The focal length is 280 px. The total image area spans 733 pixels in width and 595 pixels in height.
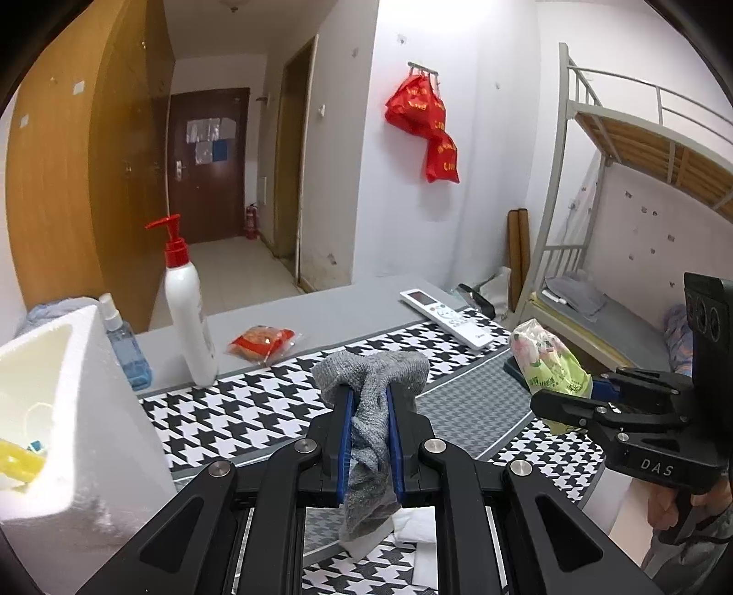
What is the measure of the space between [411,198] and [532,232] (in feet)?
4.307

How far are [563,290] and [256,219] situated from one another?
3.348 m

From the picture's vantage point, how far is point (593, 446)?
0.811ft

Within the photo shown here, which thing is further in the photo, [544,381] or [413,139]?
[413,139]

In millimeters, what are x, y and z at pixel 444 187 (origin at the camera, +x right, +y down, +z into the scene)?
(439, -760, 1475)

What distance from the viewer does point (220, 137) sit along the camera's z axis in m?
2.575

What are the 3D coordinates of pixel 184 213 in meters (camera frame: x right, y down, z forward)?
(-2.319, -1.323, 2.813)

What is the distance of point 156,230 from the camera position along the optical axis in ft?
6.838

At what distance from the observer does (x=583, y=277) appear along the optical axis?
4.809ft

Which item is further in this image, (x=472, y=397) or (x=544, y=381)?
(x=472, y=397)

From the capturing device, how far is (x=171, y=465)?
7.83 inches

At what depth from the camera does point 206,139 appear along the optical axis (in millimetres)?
2495

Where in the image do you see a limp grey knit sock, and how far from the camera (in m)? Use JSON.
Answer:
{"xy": [373, 380], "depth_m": 0.117}

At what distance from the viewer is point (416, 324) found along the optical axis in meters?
0.462

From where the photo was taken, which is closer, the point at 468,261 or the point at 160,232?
the point at 468,261

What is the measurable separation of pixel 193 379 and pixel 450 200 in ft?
5.387

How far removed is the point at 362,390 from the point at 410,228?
150.6cm

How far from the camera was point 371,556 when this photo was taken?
16.2cm
